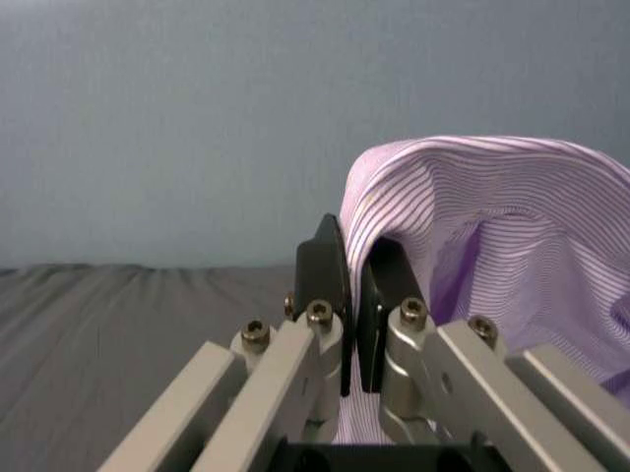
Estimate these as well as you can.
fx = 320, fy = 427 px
Can you tell how far point (32,189) is from the camera?
1) 13.7 centimeters
2) 117.0 centimeters
3) 28.0 centimeters
4) 57.2 centimeters
4
hey which is further back, point (138,266) or the shirt seen at (492,215)
1) point (138,266)
2) the shirt seen at (492,215)
1
Camera-to-point (606,300) range?
1) 7.3 centimeters
2) 3.9 centimeters
3) 13.5 centimeters
3
I want to know how far point (583,247) is from the shirt seen at (492,215).
1) 2.2 centimeters
2) 3.8 centimeters
3) 1.3 centimeters
2
distance camera point (142,397)
1) 39.1 centimeters
2) 20.1 centimeters
1
How distant is point (32,189) from point (120,89)?
1) 26.2 centimeters
2) 53.3 centimeters
3) 108.7 centimeters
1
How far is point (527,411) from where the picture was taken?
1) 6.1 centimeters
2) 4.1 centimeters
1
